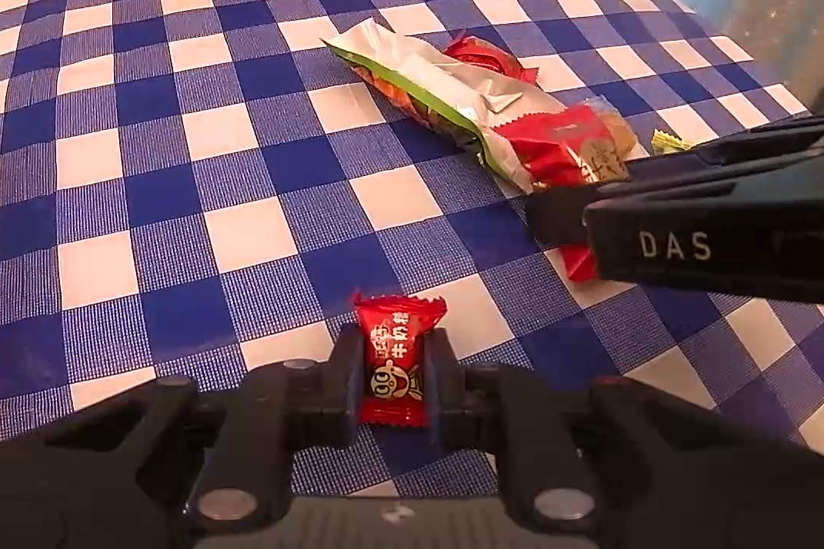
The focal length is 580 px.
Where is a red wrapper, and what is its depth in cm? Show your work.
Position in the image: (392, 323)
Edges: (391, 425), (400, 296)
Apparent size = sqrt((400 - 391)^2 + (425 - 296)^2) = 129 px
Real size ≈ 3.5 cm
Distance from the camera = focal length * real size / apparent size = 580 * 3.5 / 129 = 15.7 cm
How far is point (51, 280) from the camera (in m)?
0.170
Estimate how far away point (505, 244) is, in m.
0.205
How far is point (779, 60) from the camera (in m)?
0.925
